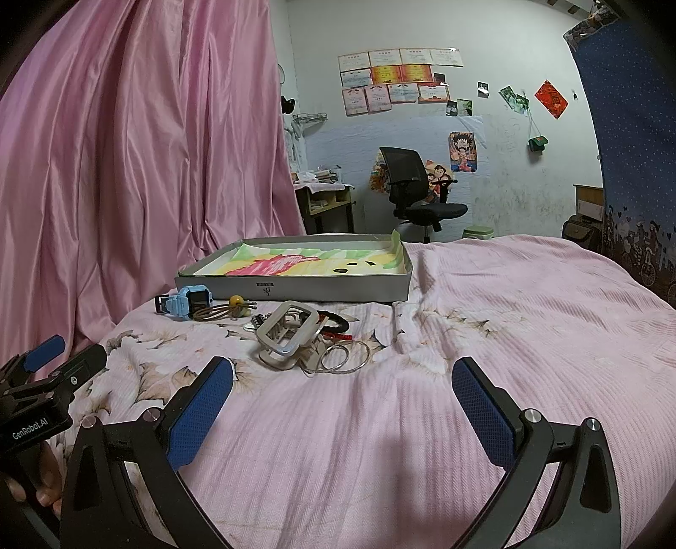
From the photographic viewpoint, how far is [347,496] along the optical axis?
91 mm

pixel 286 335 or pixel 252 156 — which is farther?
pixel 252 156

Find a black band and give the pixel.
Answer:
(339, 320)

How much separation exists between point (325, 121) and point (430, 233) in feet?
4.528

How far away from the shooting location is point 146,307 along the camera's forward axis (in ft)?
1.003

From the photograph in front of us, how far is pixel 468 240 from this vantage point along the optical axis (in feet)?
2.023

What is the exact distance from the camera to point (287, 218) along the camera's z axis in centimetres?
115.2

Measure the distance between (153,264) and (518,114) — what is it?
2721 mm

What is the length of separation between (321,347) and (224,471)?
0.457 feet

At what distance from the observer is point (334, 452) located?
113mm

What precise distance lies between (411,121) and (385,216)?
35.42 inches

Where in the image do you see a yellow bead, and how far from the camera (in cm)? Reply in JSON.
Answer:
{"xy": [236, 300], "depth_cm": 27.5}

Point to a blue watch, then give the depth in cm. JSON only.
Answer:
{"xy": [180, 303], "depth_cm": 25.9}

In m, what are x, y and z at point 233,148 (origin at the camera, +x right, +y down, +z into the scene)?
(-0.502, -0.643, 1.033)

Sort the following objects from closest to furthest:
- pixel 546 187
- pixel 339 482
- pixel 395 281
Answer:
pixel 339 482, pixel 395 281, pixel 546 187

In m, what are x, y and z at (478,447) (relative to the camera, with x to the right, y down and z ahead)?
(0.074, 0.087, 0.103)

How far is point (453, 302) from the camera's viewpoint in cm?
30.4

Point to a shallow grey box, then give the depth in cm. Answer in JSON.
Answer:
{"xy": [321, 289], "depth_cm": 31.3}

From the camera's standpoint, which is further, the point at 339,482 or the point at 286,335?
the point at 286,335

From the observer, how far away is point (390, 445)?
0.116 m

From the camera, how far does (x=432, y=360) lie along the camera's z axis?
19.1 centimetres

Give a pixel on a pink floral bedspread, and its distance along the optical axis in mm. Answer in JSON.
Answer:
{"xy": [507, 338], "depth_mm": 197}
